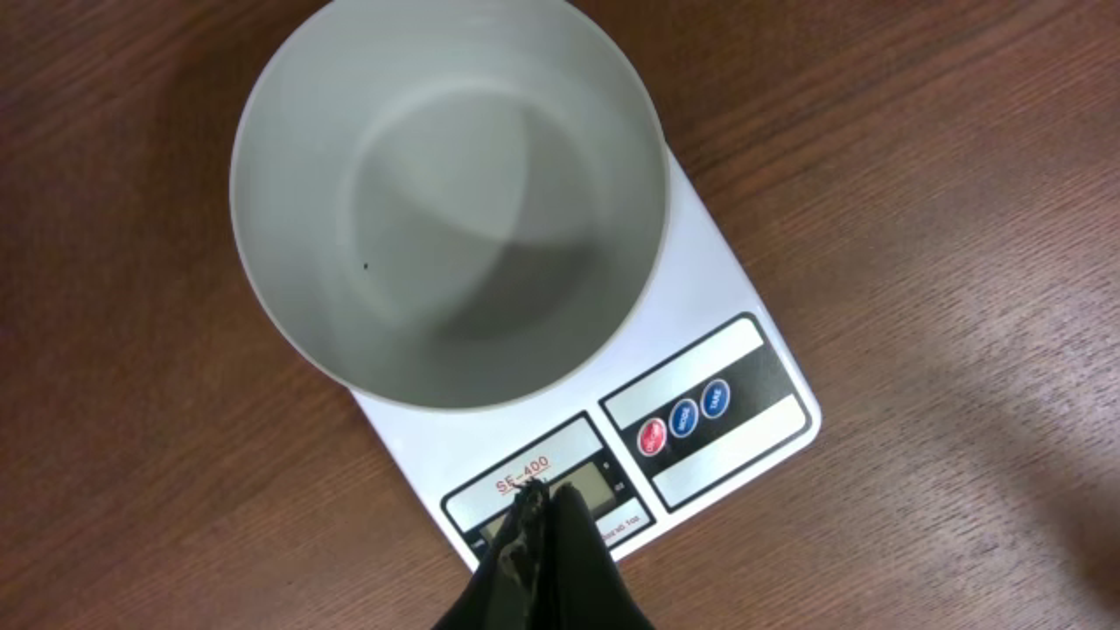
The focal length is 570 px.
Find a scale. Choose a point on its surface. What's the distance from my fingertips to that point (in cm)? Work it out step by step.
Where the fingertips would meet: pixel (555, 517), depth ≈ 9.5 cm
Scale: pixel (686, 408), depth ≈ 22.2 cm
Ahead = object depth - fingertip depth = 22.2 - 9.5 = 12.7 cm
Right of the fingertips ≈ 5.0 cm
Down from the fingertips ≈ 0.2 cm
Total distance = √(ahead² + right² + down²) = √(12.7² + 5.0² + 0.2²) = 13.7 cm
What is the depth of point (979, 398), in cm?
24.1
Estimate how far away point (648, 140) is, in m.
0.157
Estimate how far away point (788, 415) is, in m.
0.224
